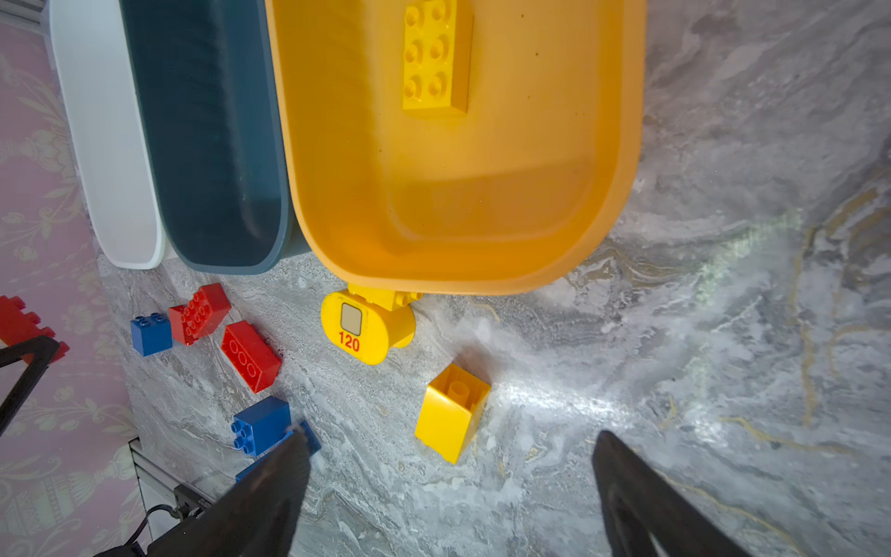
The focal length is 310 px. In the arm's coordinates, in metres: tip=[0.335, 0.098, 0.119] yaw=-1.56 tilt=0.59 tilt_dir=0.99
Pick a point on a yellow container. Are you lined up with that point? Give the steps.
Yellow container: pixel (474, 202)
Where the gripper would land: (531, 335)
Offset right in the picture: about -0.035 m
Offset up in the picture: about 0.074 m
Picture right, in the arm's axes = (cos(yaw), sin(yaw)) = (cos(-1.56), sin(-1.56)) = (0.011, -1.000)
Picture up, in the arm's axes = (-sin(yaw), cos(yaw)) = (1.000, 0.011)
Move = offset right * picture right + offset up * picture up = -0.035 * (0.011, -1.000) + 0.074 * (1.000, 0.011) = (0.074, 0.036) m
Target = tip + move = (0.335, 0.098) + (0.074, 0.036) = (0.409, 0.134) m
Length of the move = sqrt(0.074^2 + 0.036^2) = 0.082 m
Lined up (within 0.02 m)? 0.082 >= 0.02, so no
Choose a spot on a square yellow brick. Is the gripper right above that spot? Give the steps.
Square yellow brick: pixel (456, 397)
Where the gripper would land: (531, 335)
Offset right in the picture: about -0.037 m
Offset up in the picture: about -0.035 m
Picture right, in the arm's axes = (cos(yaw), sin(yaw)) = (cos(-1.56), sin(-1.56)) = (0.011, -1.000)
Picture up, in the arm's axes = (-sin(yaw), cos(yaw)) = (1.000, 0.011)
Move = offset right * picture right + offset up * picture up = -0.037 * (0.011, -1.000) + (-0.035) * (1.000, 0.011) = (-0.035, 0.037) m
Target = tip + move = (0.335, 0.098) + (-0.035, 0.037) = (0.300, 0.135) m
Length of the move = sqrt((-0.035)^2 + 0.037^2) = 0.051 m
Lined up (within 0.02 m)? 0.051 >= 0.02, so no
